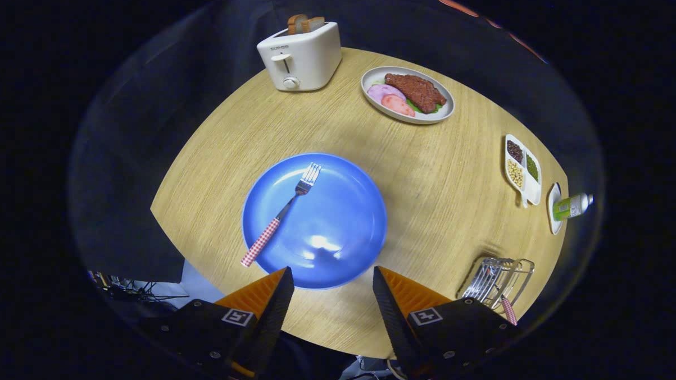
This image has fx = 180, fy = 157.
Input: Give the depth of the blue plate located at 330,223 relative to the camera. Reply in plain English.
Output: The blue plate located at 330,223 has a depth from the camera of 9.8in.
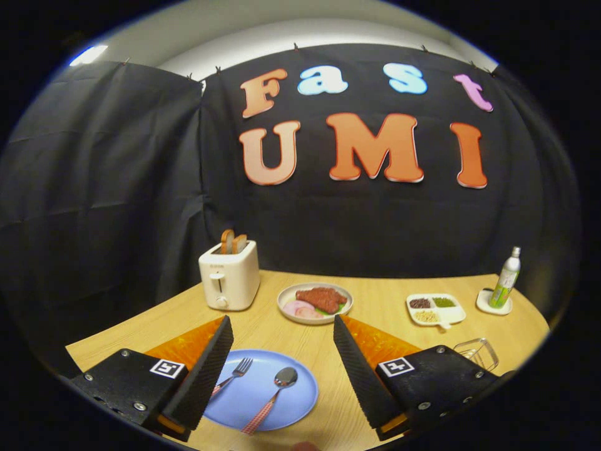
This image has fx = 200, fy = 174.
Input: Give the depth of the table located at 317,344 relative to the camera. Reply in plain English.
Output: The table located at 317,344 has a depth from the camera of 13.3in.
